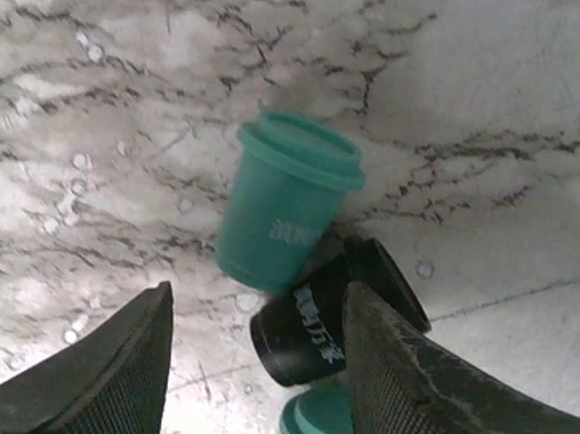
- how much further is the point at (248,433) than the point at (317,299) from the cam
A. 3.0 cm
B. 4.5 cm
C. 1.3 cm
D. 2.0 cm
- A.
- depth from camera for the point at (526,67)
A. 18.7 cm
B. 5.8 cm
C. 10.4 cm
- A.
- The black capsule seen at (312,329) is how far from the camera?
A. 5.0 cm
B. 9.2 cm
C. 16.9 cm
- C.
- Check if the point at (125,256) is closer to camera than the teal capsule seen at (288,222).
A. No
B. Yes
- A.
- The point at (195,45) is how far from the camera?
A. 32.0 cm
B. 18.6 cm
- B.
